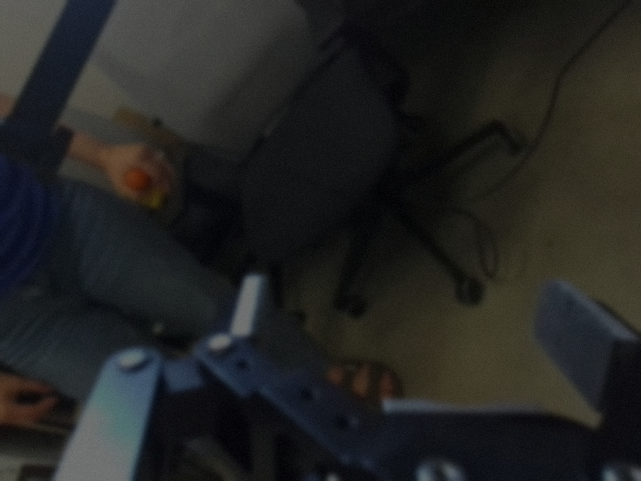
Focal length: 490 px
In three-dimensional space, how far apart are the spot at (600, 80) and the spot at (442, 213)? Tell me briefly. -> About 56 centimetres apart.
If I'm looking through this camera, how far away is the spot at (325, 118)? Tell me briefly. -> About 131 centimetres from the camera.
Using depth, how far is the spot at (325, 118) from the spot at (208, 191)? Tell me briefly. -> Estimated: 44 centimetres.
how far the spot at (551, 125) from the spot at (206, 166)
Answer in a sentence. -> The distance is about 102 centimetres.
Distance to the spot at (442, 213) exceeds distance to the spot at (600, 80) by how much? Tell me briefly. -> By about 26 centimetres.
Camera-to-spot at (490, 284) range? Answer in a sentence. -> I'd estimate 137 centimetres.
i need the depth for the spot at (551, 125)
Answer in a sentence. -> The spot at (551, 125) sits about 142 centimetres away.
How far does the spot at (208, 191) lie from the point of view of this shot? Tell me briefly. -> 149 centimetres.
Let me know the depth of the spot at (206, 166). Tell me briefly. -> Maybe 151 centimetres.
